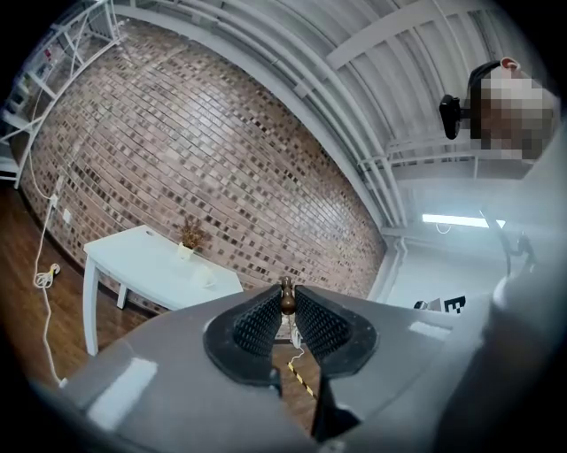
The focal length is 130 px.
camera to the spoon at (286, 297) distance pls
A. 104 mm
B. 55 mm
A
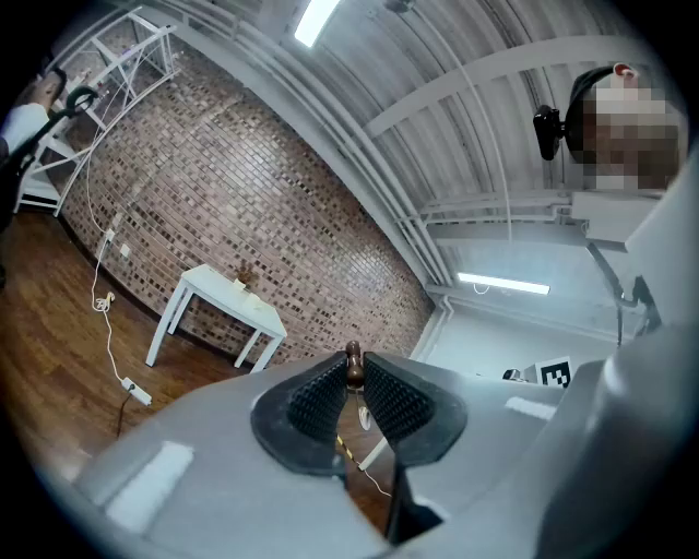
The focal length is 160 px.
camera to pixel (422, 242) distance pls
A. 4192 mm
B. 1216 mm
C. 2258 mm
C
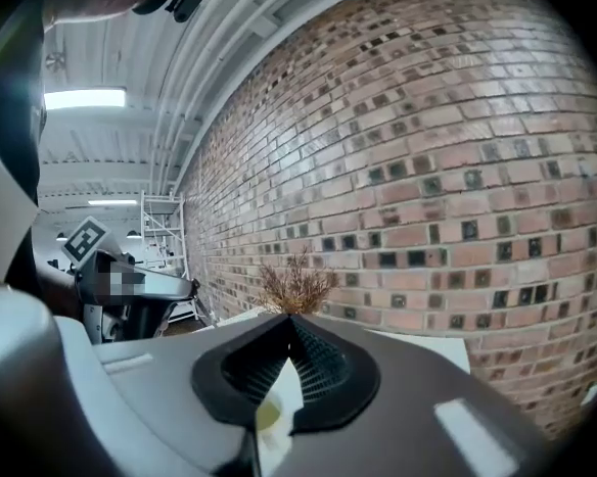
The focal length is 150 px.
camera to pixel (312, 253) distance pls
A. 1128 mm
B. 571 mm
B
